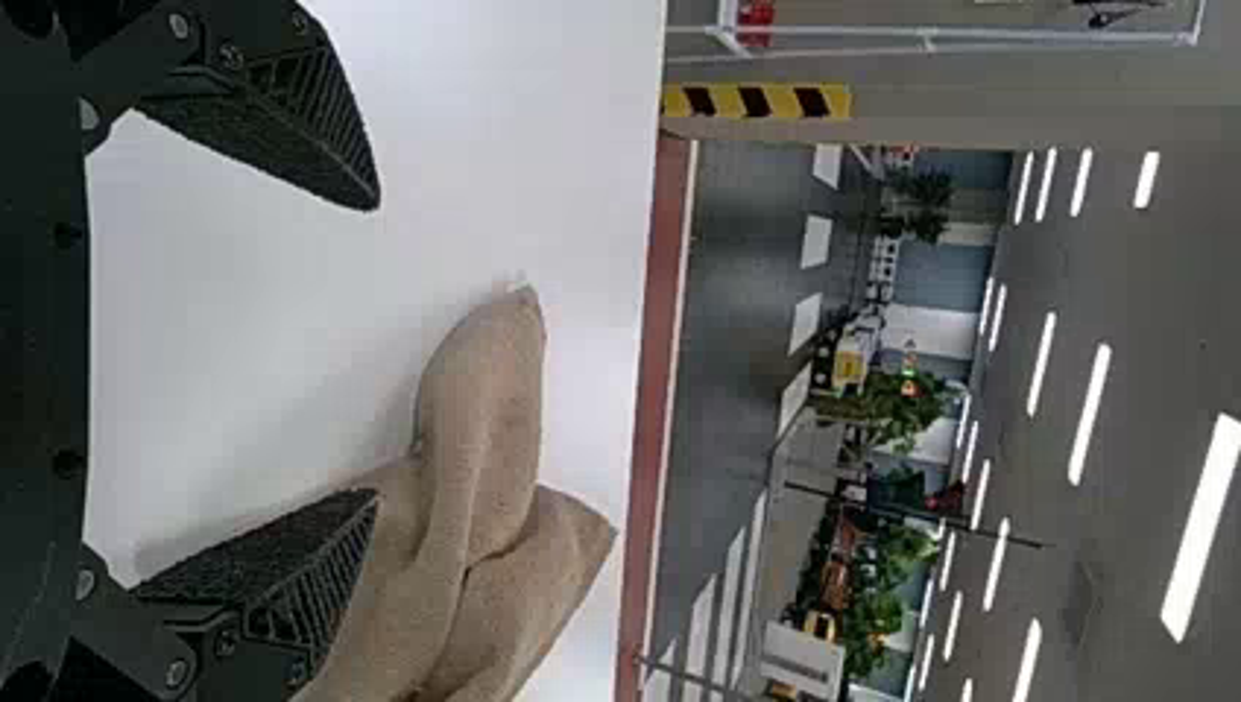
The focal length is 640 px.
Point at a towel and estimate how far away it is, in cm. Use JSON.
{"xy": [484, 469], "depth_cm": 35.8}
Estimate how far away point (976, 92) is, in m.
1.839
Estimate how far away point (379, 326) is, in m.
0.352
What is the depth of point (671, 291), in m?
3.154
